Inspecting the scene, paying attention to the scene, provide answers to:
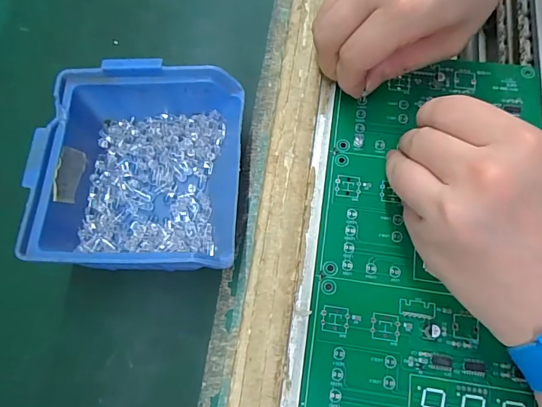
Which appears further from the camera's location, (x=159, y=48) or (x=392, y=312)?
(x=159, y=48)

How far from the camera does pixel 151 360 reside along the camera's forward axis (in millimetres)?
207

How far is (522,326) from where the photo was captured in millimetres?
168

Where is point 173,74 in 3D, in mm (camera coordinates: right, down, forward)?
(-50, -66, 210)

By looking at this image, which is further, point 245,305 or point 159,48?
point 159,48

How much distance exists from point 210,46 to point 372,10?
11.2 centimetres

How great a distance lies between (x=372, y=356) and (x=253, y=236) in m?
0.09

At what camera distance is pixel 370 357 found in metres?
0.21

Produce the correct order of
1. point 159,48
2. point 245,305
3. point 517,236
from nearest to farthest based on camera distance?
point 517,236, point 245,305, point 159,48

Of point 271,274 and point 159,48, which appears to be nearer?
point 271,274

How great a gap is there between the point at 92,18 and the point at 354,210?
224 millimetres

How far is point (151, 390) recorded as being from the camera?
0.20 m

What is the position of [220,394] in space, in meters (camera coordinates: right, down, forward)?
(-0.024, 0.092, 0.195)

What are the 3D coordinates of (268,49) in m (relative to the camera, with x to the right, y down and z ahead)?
(-0.002, -0.099, 0.263)

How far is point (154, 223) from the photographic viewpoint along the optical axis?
0.23 meters

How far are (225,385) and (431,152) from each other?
0.15 metres

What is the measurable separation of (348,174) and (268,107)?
6.3 cm

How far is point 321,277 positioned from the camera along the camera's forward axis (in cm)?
22.4

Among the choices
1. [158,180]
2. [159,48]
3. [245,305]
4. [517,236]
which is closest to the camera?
[517,236]

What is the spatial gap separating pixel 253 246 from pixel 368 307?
70 millimetres

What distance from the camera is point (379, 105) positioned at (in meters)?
0.26

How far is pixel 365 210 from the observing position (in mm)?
237

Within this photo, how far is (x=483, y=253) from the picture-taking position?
163 millimetres
